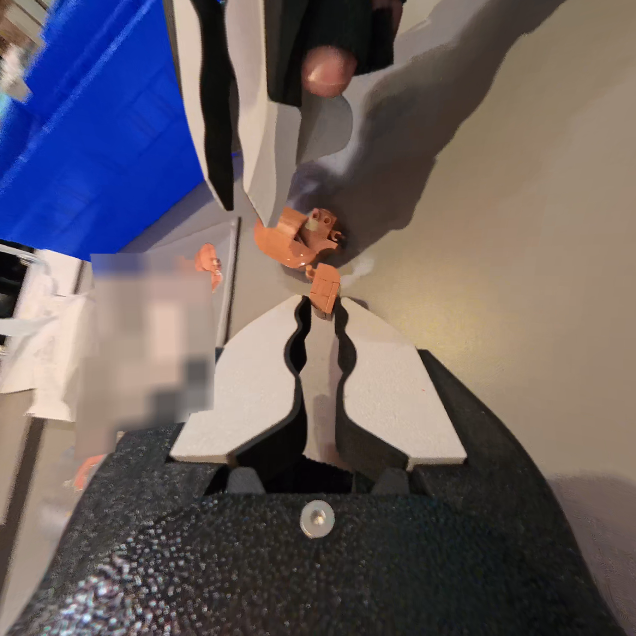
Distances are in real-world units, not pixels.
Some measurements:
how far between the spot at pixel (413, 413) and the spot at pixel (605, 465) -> around 8.9 cm
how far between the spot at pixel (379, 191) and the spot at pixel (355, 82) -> around 10.6 cm
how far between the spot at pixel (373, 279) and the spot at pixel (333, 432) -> around 8.9 cm
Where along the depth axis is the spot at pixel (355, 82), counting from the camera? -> around 22.0 cm
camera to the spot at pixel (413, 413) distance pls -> around 7.2 cm
